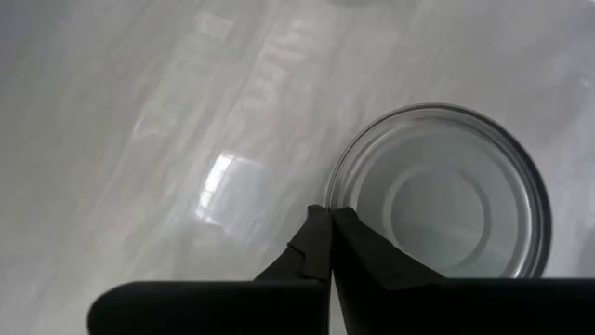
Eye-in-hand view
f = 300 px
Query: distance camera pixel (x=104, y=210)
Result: 12.4 centimeters
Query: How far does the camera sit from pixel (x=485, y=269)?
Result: 12.2 centimeters
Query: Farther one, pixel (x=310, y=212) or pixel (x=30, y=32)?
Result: Pixel (x=30, y=32)
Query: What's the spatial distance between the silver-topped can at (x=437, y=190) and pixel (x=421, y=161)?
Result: 1.4 centimeters
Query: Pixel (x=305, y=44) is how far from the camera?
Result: 13.5 centimeters
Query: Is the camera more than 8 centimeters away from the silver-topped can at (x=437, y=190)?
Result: Yes
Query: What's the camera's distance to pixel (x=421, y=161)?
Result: 12.6 centimeters
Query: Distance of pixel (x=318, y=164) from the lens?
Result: 13.1 centimeters
